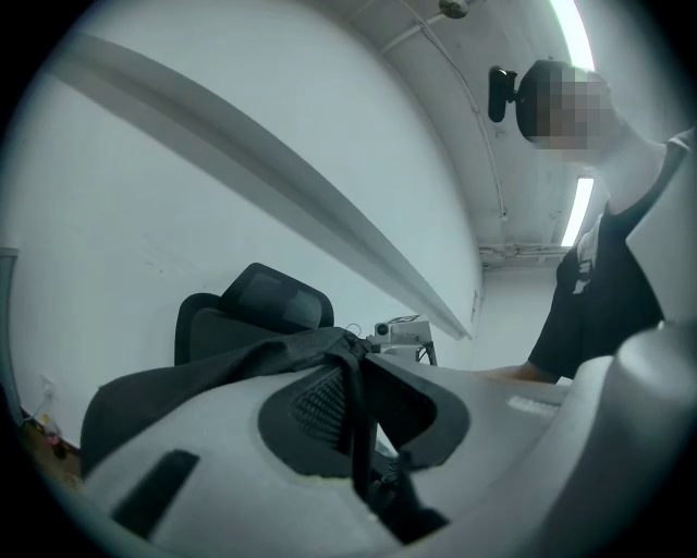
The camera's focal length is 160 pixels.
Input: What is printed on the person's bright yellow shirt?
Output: The shirt is dark, not yellow; it has a pale print.
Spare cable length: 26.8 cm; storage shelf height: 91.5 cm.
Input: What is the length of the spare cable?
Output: 26.8 cm
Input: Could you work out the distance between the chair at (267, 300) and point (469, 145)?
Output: 233.8 centimetres
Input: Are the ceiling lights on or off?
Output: They are on.
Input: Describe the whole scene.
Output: This is a fisheye view of a room with pale walls, with a black mesh office chair and some dark fabric near the middle. On the right is a person whose face is blurred out, with a dark device on their head. A smooth pale surface with a dark opening fills much of the foreground.
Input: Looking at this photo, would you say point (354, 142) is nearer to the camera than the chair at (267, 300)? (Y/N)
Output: N
